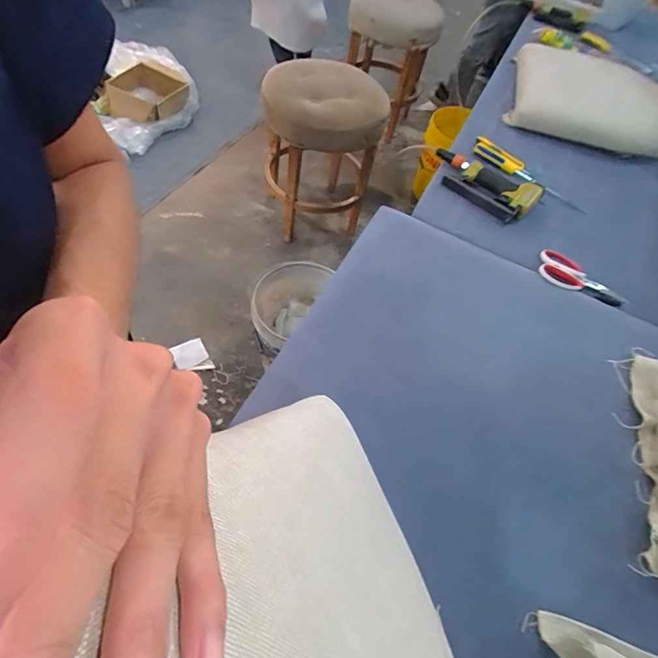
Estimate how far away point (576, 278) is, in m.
0.784
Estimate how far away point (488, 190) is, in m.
0.885
